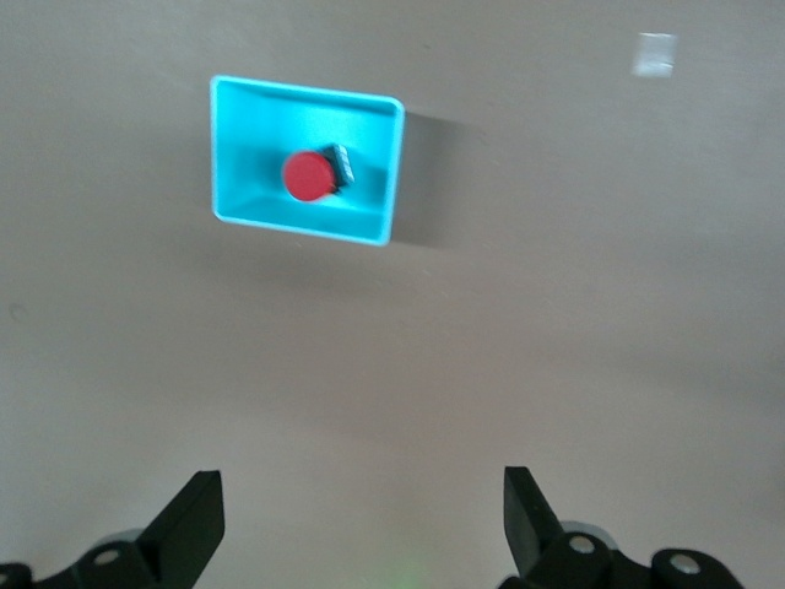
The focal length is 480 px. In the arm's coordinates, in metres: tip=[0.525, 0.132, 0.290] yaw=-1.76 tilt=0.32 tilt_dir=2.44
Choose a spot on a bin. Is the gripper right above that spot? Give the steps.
Bin: pixel (374, 135)
Where the gripper would land: (435, 252)
Offset right in the picture ≈ -0.052 m
Offset up in the picture ≈ 0.104 m
Picture right, in the arm's axes = (cos(yaw), sin(yaw)) = (cos(-1.76), sin(-1.76)) = (-0.188, -0.982)
Picture up, in the arm's axes = (-sin(yaw), cos(yaw)) = (0.982, -0.188)
Move = offset right × picture right + offset up × picture up = -0.052 × (-0.188, -0.982) + 0.104 × (0.982, -0.188) = (0.112, 0.032) m
New position = tip + move = (0.525, 0.132) + (0.112, 0.032) = (0.637, 0.164) m
Length of the move = √(0.112² + 0.032²) = 0.116 m
Lined up (within 0.02 m)? 0.116 ≥ 0.02, so no
